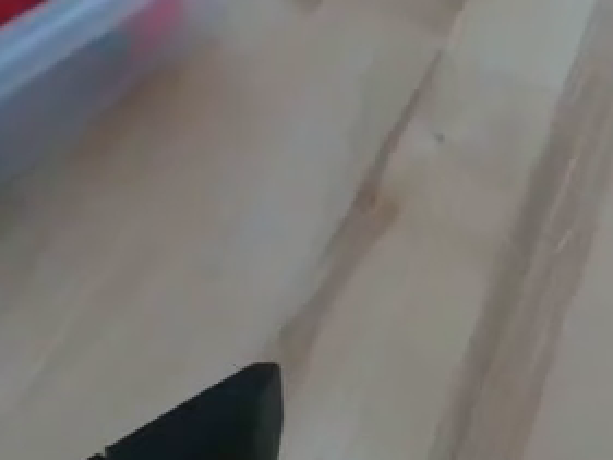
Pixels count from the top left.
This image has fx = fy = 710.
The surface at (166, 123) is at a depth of 228 millimeters.
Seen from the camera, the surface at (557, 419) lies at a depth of 174 millimeters.
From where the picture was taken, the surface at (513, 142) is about 233 millimeters away.
